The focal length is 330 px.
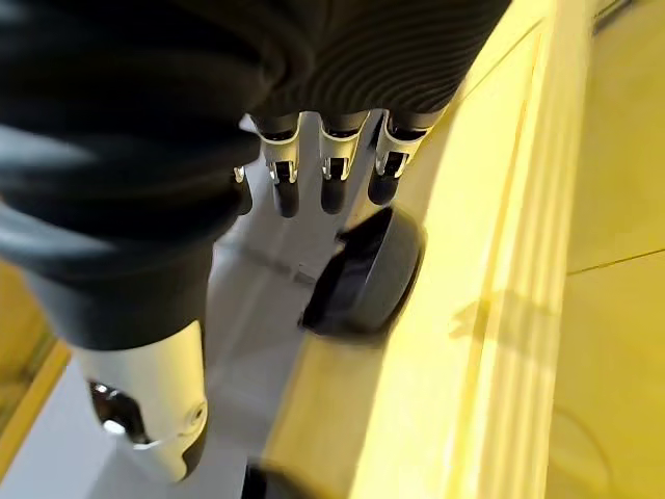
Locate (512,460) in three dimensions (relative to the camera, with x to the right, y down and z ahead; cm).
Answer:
(7.8, 7.7, 13.1)

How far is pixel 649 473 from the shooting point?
382mm

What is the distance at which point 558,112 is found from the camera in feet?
0.636

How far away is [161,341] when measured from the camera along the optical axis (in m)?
0.071

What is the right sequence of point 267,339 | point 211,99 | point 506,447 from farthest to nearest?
point 267,339
point 506,447
point 211,99

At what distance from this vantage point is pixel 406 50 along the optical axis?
70 millimetres

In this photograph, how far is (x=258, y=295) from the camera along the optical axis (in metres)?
0.848

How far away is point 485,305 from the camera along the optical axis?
16.7 cm

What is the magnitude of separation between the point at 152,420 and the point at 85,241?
53mm

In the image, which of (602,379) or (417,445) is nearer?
(417,445)

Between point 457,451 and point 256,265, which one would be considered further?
point 256,265

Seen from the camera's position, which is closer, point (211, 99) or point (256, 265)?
point (211, 99)

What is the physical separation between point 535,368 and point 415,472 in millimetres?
80

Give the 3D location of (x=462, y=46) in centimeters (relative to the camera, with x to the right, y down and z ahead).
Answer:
(3.2, -4.8, 7.2)

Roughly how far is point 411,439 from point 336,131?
0.550 ft

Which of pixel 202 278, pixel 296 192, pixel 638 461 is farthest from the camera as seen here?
pixel 638 461

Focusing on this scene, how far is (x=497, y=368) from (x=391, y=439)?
3.72 inches

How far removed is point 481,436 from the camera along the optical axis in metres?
0.135

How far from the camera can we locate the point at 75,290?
2.25 inches

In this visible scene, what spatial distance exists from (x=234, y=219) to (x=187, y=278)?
1.5 cm

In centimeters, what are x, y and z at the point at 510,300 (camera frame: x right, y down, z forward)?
(9.1, 1.7, 15.4)

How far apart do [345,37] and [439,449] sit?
0.175 metres

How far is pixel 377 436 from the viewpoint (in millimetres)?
222
